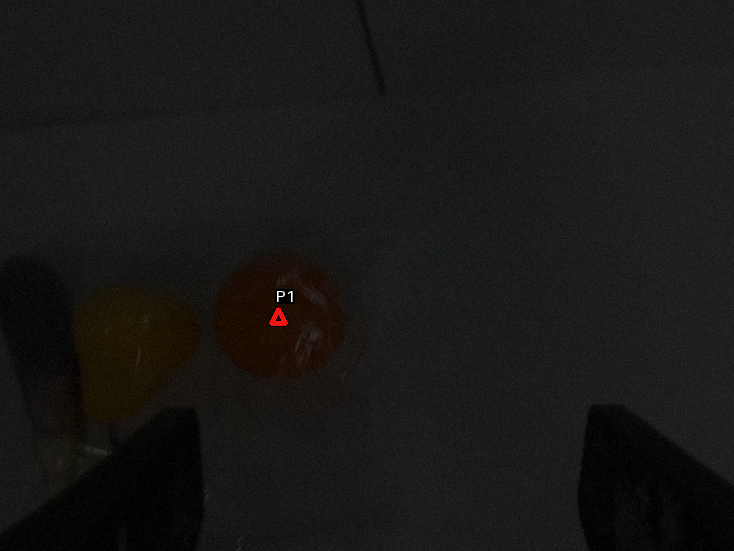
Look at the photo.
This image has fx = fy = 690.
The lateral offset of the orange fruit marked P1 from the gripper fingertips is 5 centimeters left.
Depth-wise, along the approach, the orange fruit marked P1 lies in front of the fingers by 25 centimeters.
